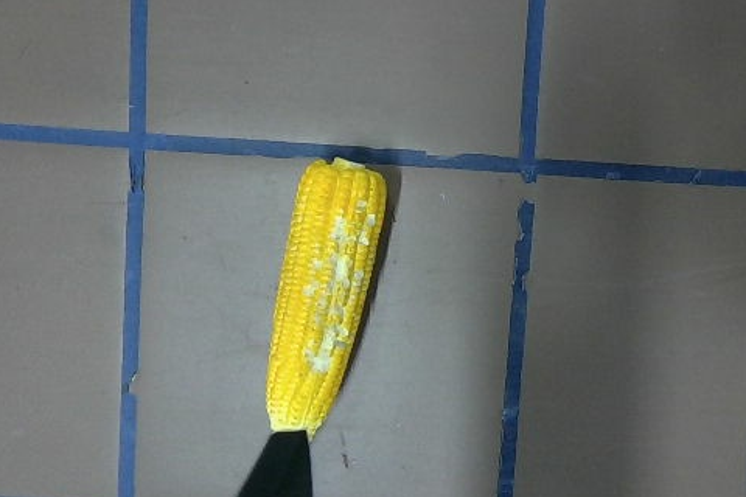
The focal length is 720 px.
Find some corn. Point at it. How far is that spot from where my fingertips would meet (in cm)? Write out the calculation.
Where the fingertips would meet: pixel (524, 444), depth ≈ 16.0 cm
Corn: pixel (331, 246), depth ≈ 39.7 cm
Ahead = object depth - fingertip depth = 39.7 - 16.0 = 23.7 cm
Right of the fingertips ≈ -8.9 cm
Down from the fingertips ≈ -2.3 cm
Distance = √(ahead² + right² + down²) = √(23.7² + (-8.9)² + (-2.3)²) = 25.4 cm
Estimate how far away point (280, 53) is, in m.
0.435
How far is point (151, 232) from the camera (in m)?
0.444
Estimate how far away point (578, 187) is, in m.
0.441
